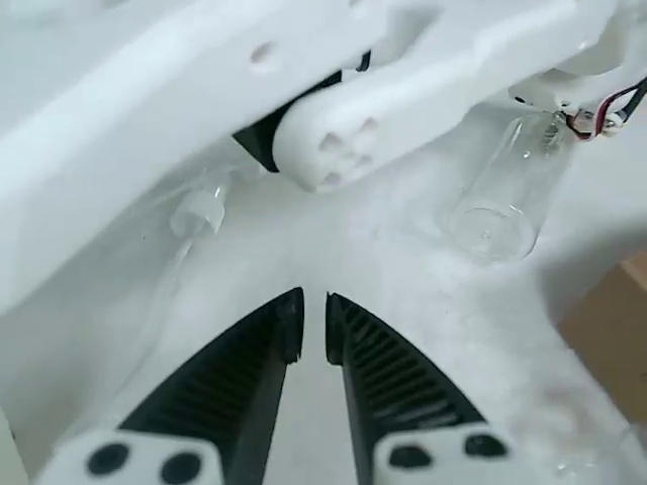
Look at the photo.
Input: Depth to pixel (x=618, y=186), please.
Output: Its depth is about 291 mm.
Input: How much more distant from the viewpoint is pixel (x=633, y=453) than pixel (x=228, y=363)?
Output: Close to 84 mm.
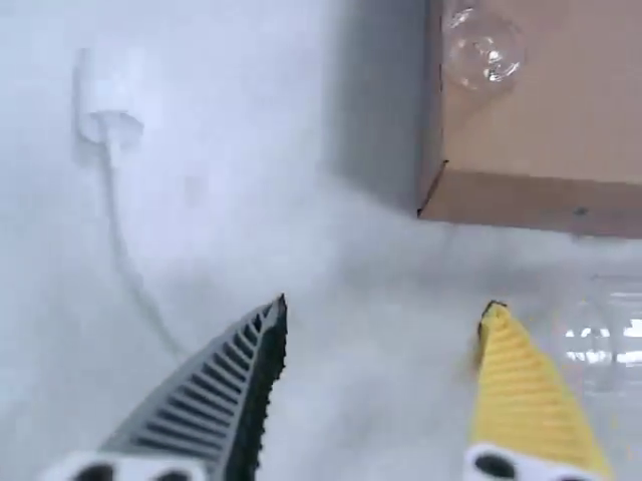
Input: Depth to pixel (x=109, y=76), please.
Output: Its depth is about 208 mm.
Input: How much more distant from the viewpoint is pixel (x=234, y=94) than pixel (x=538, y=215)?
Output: Close to 38 mm.
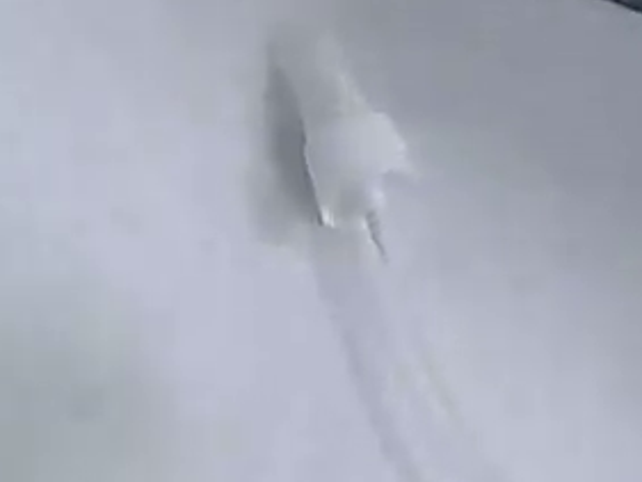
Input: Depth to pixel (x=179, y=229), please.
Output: Its depth is about 224 mm.
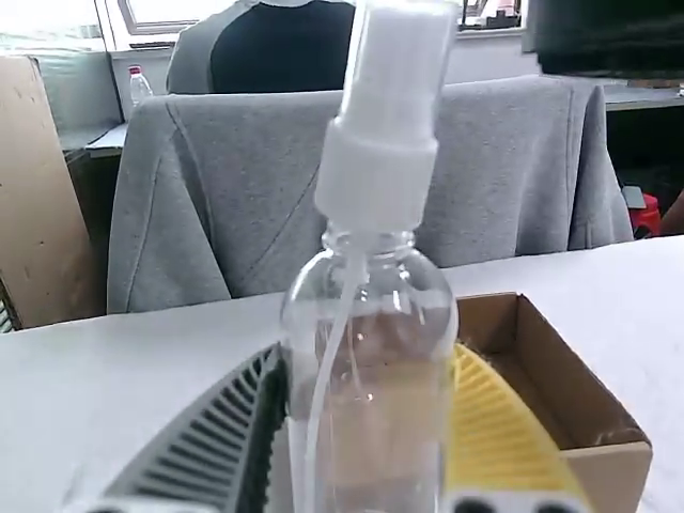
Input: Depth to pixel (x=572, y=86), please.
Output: Its depth is about 502 mm.
